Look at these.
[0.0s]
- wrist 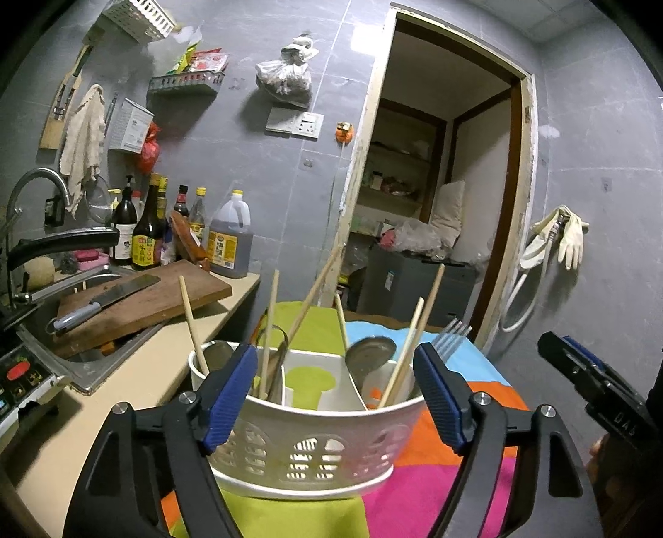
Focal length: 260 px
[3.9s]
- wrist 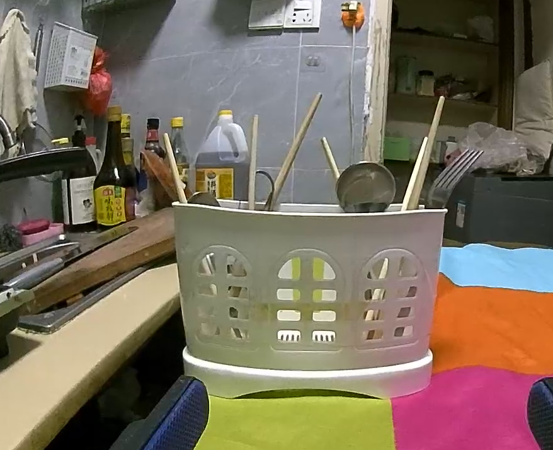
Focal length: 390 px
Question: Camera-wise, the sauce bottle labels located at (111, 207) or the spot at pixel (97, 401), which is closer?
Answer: spot at pixel (97, 401)

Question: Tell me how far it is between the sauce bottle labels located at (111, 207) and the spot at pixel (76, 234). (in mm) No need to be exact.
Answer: 103

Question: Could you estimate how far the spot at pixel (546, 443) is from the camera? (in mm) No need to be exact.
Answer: 74

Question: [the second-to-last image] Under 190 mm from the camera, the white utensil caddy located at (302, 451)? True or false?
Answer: true

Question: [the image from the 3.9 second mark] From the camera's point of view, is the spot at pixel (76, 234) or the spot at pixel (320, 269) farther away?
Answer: spot at pixel (76, 234)

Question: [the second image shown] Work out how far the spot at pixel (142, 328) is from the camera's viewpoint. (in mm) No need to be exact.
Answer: 354

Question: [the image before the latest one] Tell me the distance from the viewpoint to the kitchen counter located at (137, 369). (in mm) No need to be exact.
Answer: 247

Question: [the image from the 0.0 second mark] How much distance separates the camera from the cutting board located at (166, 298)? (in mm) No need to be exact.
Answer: 393

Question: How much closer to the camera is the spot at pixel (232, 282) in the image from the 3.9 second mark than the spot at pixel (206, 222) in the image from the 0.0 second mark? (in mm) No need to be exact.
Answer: 504

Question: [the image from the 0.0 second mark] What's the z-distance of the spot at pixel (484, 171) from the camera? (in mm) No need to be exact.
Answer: 1313

